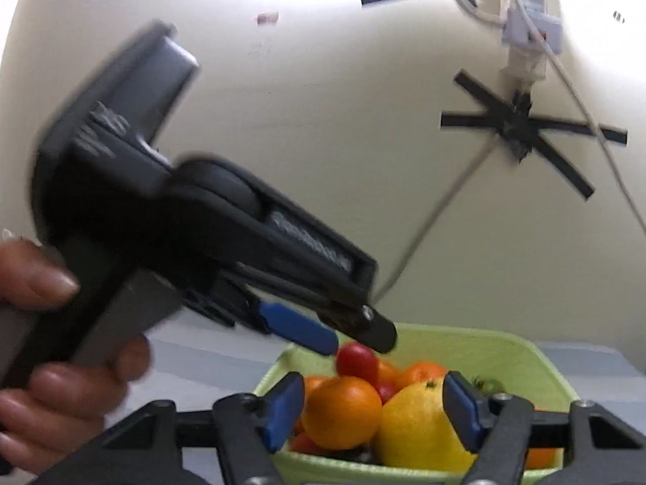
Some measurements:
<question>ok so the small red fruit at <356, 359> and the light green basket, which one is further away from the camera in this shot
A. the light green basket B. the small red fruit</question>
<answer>A</answer>
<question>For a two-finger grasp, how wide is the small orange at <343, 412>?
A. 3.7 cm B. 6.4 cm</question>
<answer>A</answer>
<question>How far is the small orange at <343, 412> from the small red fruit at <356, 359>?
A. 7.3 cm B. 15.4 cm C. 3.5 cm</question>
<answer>A</answer>
